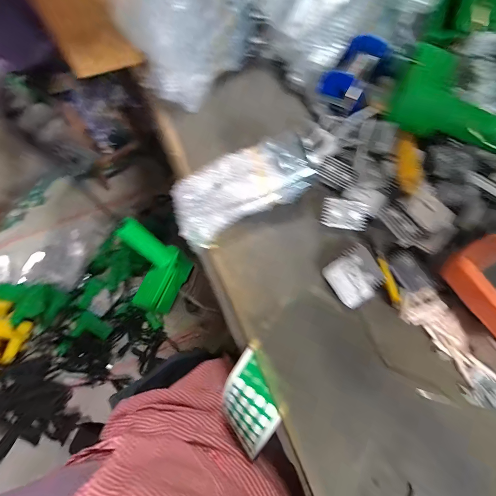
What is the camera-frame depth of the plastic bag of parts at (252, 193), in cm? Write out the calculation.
Edges: (176, 221), (305, 151)
Real size parallel to the image plane ~ 17.0 cm
Size in the image = sqrt((305 - 176)**2 + (221 - 151)**2) = 147 px
Focal length ~ 270 px
Depth = focal length * real size / size in the image = 270 * 17.0 / 147 = 31.2 cm
